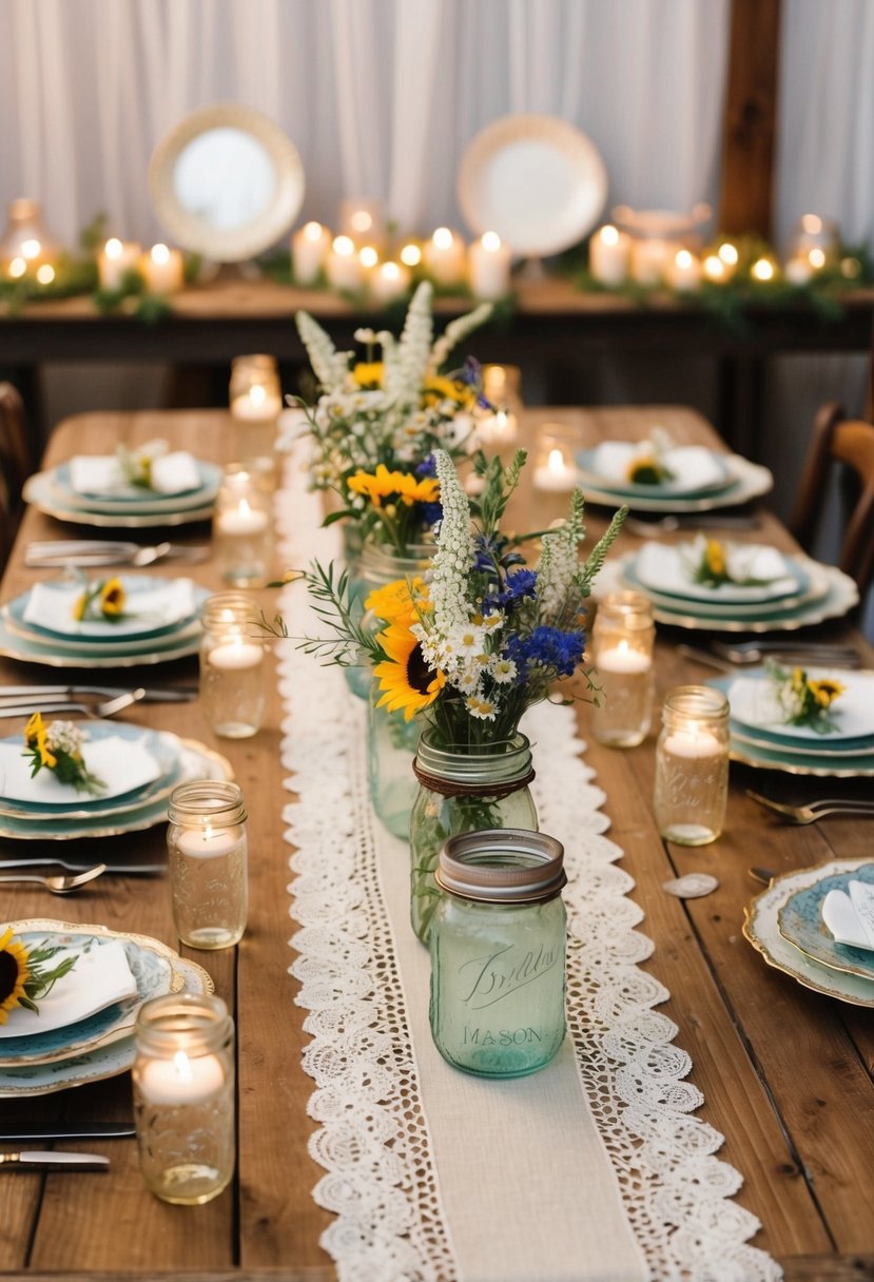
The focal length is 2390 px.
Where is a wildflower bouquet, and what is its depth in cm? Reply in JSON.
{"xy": [391, 421], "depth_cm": 259.7}
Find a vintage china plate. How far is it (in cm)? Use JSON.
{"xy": [78, 516], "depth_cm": 316.1}
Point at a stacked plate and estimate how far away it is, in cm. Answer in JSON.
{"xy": [732, 601], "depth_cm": 287.8}
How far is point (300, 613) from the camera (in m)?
2.932
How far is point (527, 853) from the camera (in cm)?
202.6
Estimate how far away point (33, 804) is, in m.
2.376
